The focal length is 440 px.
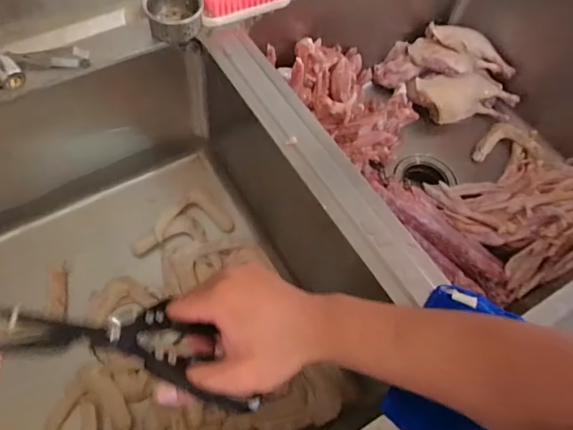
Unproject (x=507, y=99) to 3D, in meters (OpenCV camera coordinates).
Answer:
(0.422, -0.220, 0.867)

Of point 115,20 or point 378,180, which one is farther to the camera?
point 378,180

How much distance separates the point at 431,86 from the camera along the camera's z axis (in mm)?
855

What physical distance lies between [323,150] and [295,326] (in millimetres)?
236

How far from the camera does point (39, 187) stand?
0.676 m

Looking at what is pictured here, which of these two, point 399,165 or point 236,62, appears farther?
point 399,165

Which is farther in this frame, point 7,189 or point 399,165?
point 399,165

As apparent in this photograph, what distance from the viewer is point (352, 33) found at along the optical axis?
0.803 metres

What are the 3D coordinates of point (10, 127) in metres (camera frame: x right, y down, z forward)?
(-0.406, -0.128, 0.629)

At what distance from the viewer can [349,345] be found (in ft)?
1.115

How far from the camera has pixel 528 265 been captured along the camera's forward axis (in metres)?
0.705

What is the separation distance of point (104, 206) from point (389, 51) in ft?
2.019

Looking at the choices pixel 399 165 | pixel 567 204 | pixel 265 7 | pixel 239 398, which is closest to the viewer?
pixel 239 398

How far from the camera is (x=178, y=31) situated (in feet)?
1.853

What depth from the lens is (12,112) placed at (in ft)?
2.044

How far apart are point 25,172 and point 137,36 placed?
10.85 inches

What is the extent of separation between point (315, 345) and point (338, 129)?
1.475ft

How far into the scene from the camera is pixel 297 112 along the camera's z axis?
1.735 feet

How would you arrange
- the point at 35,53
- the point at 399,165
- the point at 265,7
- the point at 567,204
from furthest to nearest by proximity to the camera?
the point at 399,165 → the point at 567,204 → the point at 265,7 → the point at 35,53

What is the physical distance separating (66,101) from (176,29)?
21.8 centimetres

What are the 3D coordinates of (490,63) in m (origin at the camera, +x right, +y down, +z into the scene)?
(0.386, -0.288, 0.856)

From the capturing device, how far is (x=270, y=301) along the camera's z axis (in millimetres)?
329

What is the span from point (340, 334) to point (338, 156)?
0.226m
